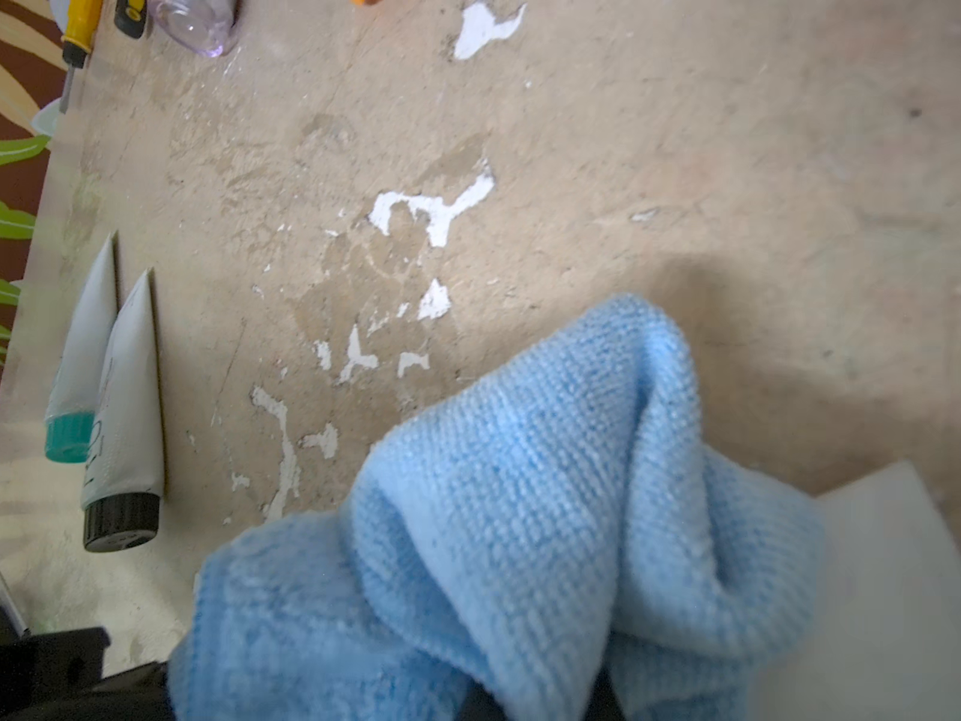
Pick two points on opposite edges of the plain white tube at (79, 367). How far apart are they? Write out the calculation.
Real size ≈ 15.8 cm
Opposite edges: (60, 461), (107, 238)
Size in the image = sqrt((107 - 60)^2 + (461 - 238)^2) = 228 px
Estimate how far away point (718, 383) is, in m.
0.103
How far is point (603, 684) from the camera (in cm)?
7.2
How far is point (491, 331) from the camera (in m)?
0.137
